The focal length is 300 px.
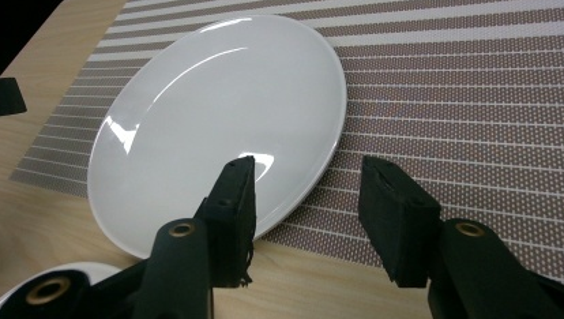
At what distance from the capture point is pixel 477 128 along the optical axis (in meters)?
0.162

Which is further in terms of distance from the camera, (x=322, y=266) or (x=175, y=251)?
(x=322, y=266)

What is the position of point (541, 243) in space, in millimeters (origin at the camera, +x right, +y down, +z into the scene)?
(115, 37, 130)

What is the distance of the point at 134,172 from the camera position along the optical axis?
0.739 ft

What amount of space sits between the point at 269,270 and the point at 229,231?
4.02 inches

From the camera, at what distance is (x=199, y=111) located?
235 millimetres

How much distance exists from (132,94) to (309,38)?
6.25 inches

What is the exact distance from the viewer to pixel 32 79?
37.1 centimetres

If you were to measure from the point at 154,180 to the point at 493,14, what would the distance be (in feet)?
0.846

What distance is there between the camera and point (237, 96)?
22.9cm

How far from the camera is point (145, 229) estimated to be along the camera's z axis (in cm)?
18.8

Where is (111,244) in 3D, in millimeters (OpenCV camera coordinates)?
(-121, 60, 209)

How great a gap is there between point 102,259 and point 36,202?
109 millimetres

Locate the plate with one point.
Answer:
[220, 112]

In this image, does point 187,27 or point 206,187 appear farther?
point 187,27

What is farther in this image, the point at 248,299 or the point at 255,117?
the point at 255,117

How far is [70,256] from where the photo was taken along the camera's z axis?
8.54 inches

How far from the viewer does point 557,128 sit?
149 mm
